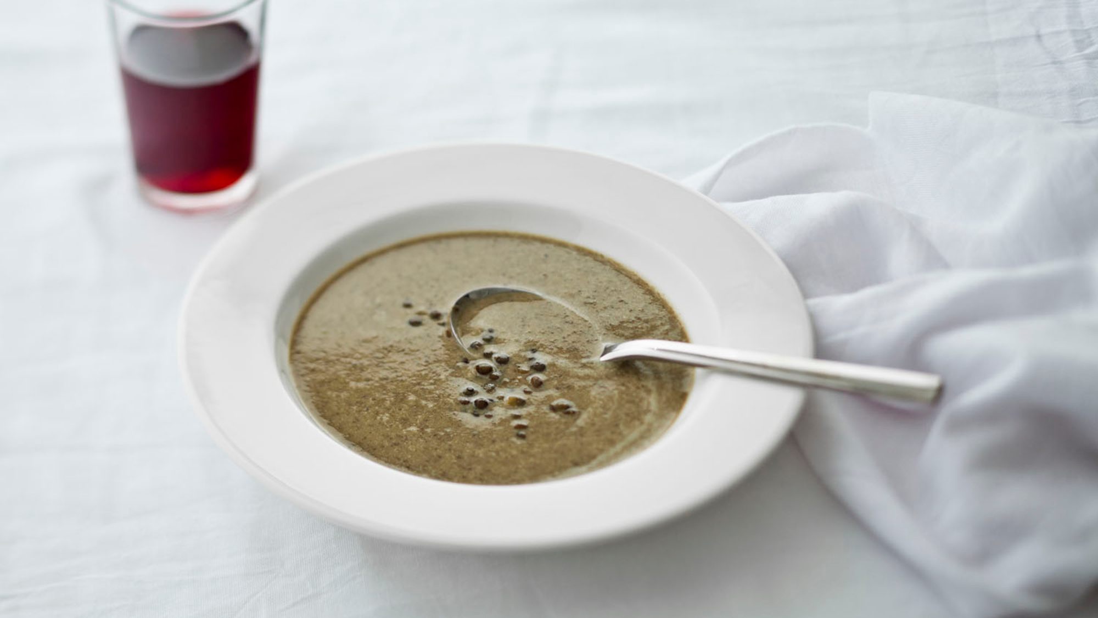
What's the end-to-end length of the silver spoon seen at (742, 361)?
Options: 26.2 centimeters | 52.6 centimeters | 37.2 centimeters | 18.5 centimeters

18.5 centimeters

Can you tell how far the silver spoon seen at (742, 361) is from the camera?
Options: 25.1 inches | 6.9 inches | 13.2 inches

25.1 inches

